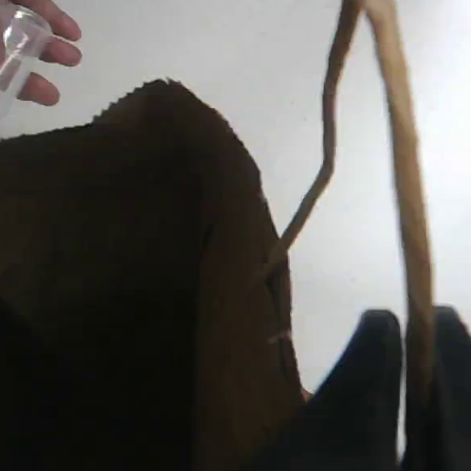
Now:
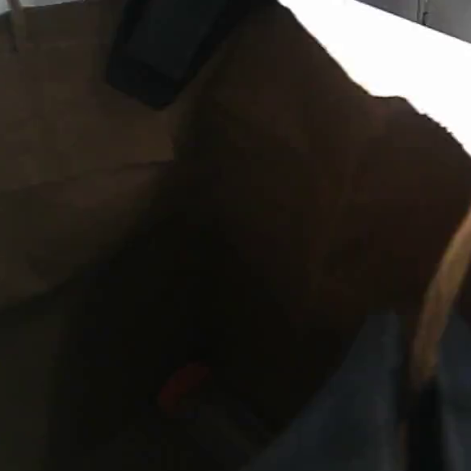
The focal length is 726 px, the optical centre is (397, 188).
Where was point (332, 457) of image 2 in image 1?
on the gripper
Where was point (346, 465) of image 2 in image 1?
on the gripper
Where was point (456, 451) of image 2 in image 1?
on the gripper
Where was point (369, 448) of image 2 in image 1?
on the gripper
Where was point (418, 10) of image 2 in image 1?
out of view
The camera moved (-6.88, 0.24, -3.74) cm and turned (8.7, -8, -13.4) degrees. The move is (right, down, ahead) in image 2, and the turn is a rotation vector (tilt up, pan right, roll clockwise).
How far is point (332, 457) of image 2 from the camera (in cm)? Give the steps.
Match in image 1: it moves with the camera, so can't triangulate
Depth by eye ≈ 7.3 cm
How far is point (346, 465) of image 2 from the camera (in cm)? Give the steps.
Match in image 1: it moves with the camera, so can't triangulate
Depth by eye ≈ 7.1 cm
